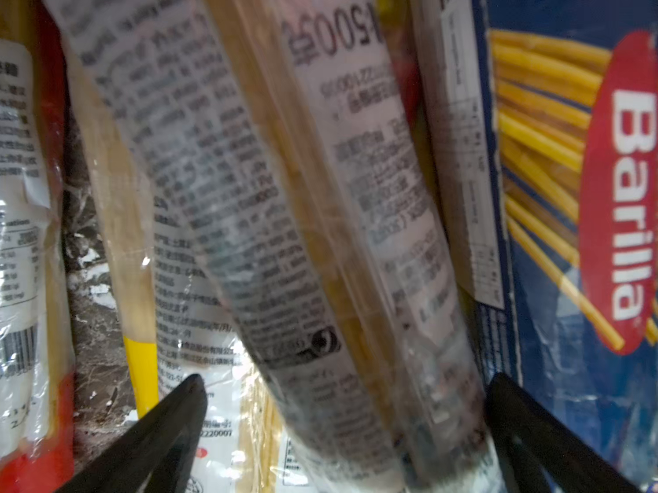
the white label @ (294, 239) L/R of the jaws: left
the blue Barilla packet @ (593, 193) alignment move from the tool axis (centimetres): right 6; up 6
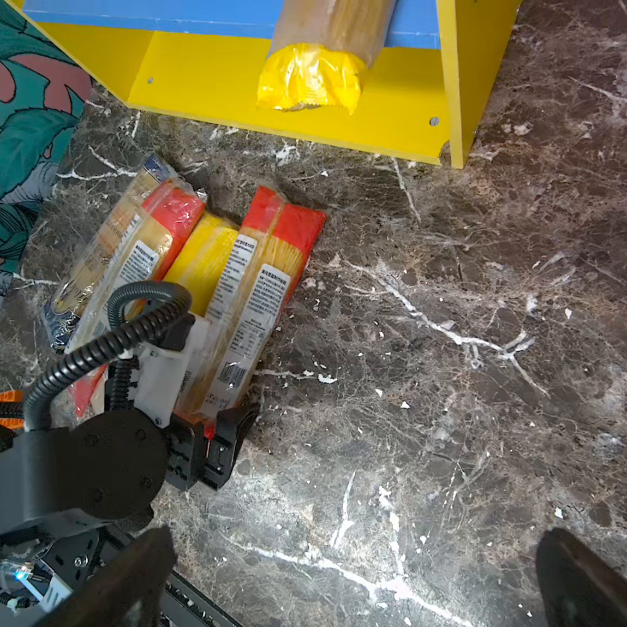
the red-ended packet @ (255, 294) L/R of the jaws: left
